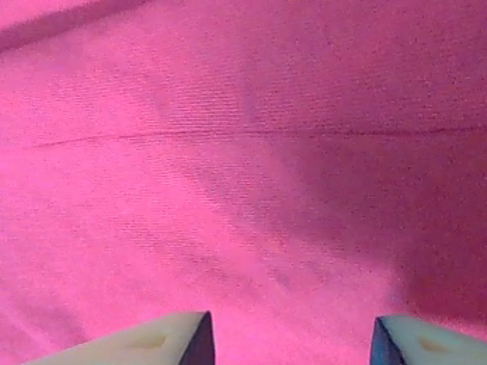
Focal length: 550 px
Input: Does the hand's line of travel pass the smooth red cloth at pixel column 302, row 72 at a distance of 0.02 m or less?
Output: no
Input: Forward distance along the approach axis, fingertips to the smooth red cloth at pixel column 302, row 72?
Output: 2.6 cm or so.
